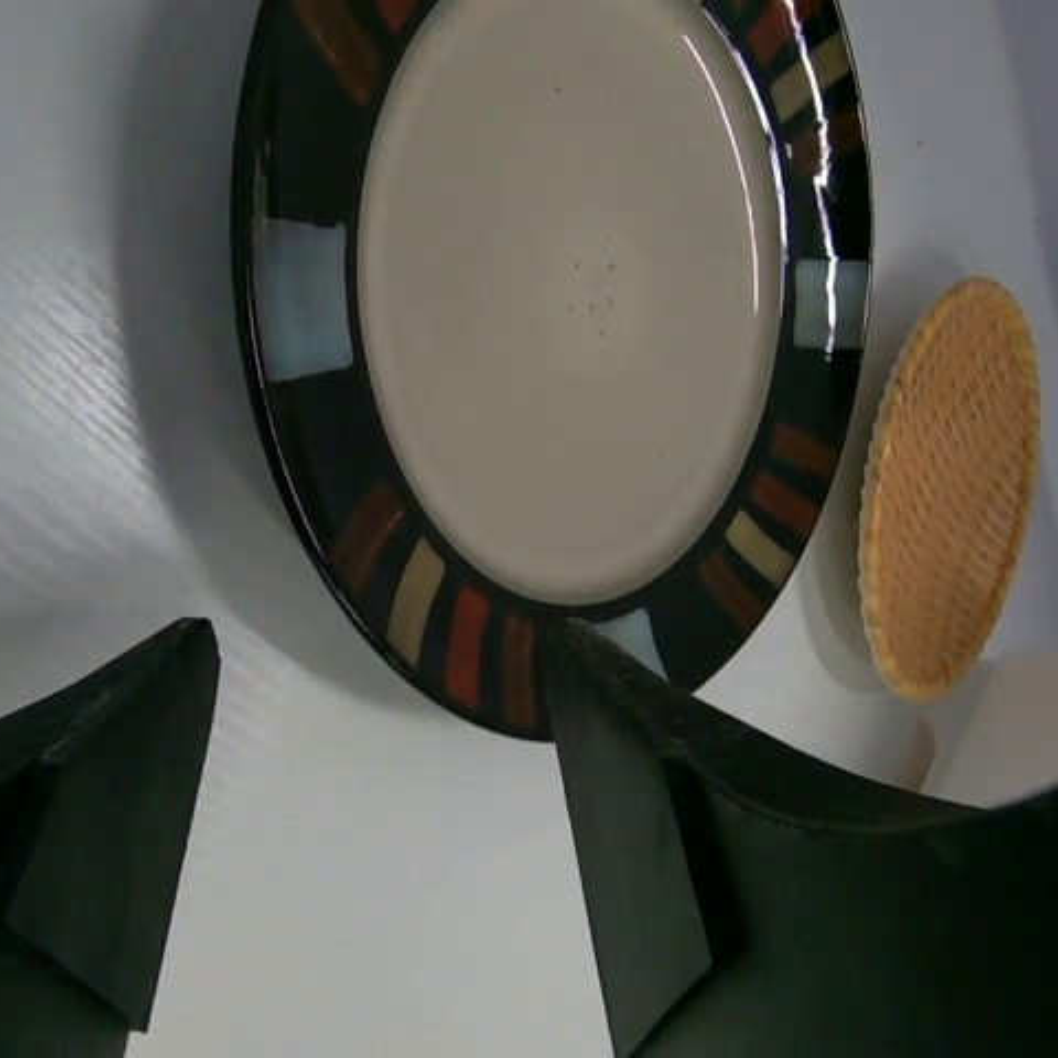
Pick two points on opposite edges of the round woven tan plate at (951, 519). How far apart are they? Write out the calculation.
Real span ≈ 17.3 cm
Edges: (916, 700), (981, 275)
Span in the image = sqrt((981 - 916)^2 + (700 - 275)^2) = 430 px
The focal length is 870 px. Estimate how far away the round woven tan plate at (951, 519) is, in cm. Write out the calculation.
Depth = focal length * real span / span in the image = 870 * 17.3 / 430 = 35.0 cm
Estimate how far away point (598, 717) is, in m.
0.114
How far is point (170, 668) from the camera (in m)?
0.126
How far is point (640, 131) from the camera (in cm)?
21.6
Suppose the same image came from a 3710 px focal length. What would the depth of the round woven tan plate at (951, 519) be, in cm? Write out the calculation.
Depth = focal length * real span / span in the image = 3710 * 17.3 / 430 = 149.3 cm
